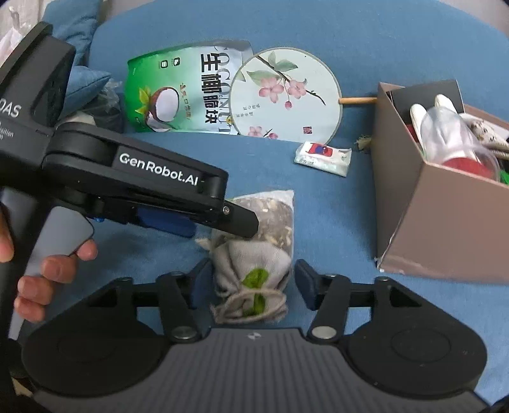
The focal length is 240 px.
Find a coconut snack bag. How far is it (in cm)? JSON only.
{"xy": [178, 92], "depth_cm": 40.6}
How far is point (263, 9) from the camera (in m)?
0.315
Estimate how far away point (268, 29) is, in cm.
32.8
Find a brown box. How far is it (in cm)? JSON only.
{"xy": [439, 222], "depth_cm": 13.8}
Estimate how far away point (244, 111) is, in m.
0.407
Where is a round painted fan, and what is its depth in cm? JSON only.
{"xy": [286, 95], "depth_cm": 36.8}
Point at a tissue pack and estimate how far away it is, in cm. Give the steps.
Pixel: (323, 157)
Opposite edges: (295, 152), (350, 163)
Size in pixels = √((350 − 295)² + (163 − 152)²) = 56 px
Real size ≈ 7.5 cm
Depth = focal length × real size / size in pixels = 240 × 7.5 / 56 = 32.1 cm
